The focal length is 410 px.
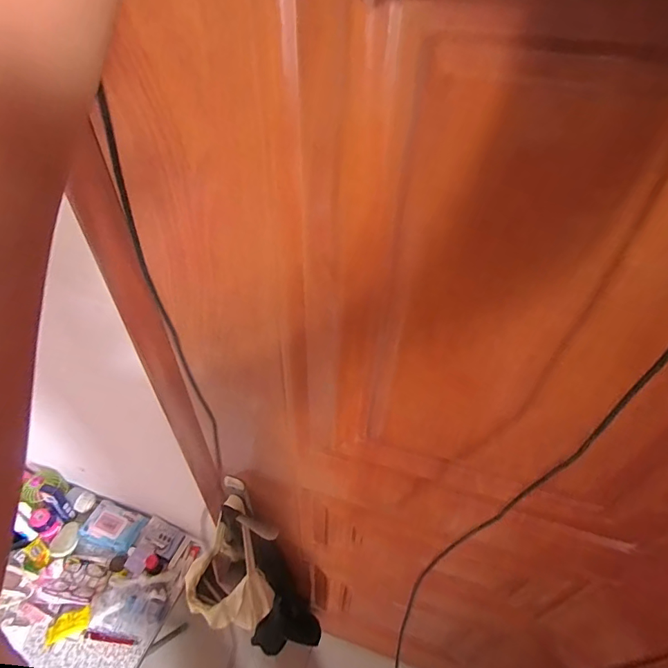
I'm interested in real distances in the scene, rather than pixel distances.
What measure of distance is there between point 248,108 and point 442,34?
14.3 centimetres

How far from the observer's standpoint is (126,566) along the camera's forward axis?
1.080 meters

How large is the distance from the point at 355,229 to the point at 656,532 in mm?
529

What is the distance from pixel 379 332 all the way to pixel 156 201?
25.2 cm

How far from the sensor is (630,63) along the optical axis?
0.763ft

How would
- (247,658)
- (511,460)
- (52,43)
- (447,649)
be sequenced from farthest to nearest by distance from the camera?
1. (247,658)
2. (447,649)
3. (511,460)
4. (52,43)

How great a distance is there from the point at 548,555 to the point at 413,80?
668 millimetres

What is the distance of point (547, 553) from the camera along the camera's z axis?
61.5 cm

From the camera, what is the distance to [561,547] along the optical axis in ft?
1.929

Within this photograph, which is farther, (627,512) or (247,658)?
(247,658)

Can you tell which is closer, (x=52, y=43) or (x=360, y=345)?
(x=52, y=43)

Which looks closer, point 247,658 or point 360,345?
point 360,345

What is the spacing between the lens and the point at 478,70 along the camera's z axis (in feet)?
0.829

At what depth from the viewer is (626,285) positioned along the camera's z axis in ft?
1.009

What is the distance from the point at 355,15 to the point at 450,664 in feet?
4.678

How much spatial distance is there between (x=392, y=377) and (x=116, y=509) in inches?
43.65

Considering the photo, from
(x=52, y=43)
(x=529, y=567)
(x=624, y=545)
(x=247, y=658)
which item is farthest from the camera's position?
(x=247, y=658)

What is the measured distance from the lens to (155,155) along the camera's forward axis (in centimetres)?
35.5

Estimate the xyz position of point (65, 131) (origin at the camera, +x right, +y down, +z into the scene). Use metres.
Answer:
(-0.099, -0.075, 0.151)

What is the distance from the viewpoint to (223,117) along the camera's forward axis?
0.314m

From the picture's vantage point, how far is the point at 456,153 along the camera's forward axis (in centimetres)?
28.7

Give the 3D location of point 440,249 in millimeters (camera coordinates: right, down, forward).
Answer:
(87, -69, 333)

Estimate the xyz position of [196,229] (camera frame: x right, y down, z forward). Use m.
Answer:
(-0.133, -0.100, 0.395)
